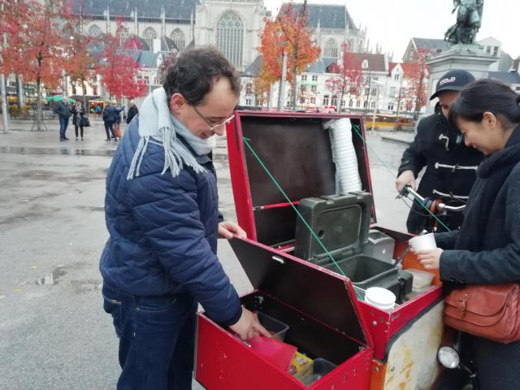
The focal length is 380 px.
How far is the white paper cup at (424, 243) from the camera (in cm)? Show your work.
Edge pixels: (409, 245), (435, 240)
True span ≈ 11.9 cm
Span in the image = √((435 - 409)² + (245 - 240)²) = 26 px
Depth = focal length × true span / span in the image = 380 × 11.9 / 26 = 173.9 cm
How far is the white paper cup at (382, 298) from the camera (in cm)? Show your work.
Edge pixels: (364, 292), (395, 303)
True span ≈ 12.8 cm
Span in the image = √((395 - 364)² + (303 - 292)²) = 33 px
Depth = focal length × true span / span in the image = 380 × 12.8 / 33 = 147.4 cm
